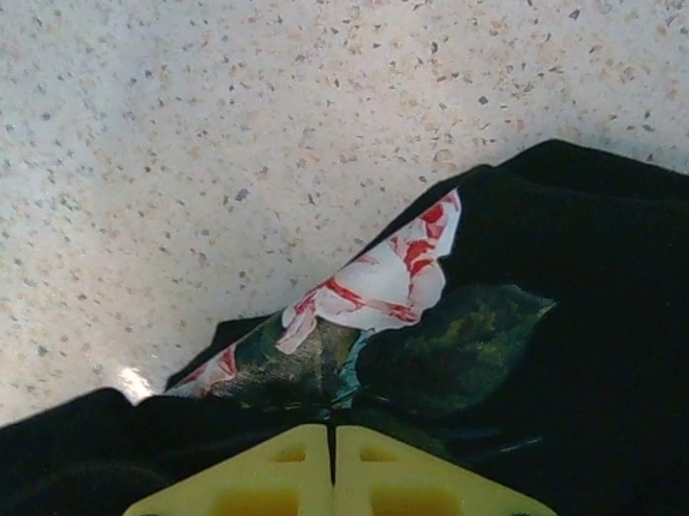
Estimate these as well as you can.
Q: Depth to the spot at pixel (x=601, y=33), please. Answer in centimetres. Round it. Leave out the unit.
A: 18
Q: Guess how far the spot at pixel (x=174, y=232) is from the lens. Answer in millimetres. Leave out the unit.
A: 209
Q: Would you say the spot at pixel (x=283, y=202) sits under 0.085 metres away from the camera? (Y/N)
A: N
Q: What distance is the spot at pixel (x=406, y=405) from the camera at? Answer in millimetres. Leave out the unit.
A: 133
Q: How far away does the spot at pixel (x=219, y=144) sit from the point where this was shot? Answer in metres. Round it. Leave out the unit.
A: 0.21
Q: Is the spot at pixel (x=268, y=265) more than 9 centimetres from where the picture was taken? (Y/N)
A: Y
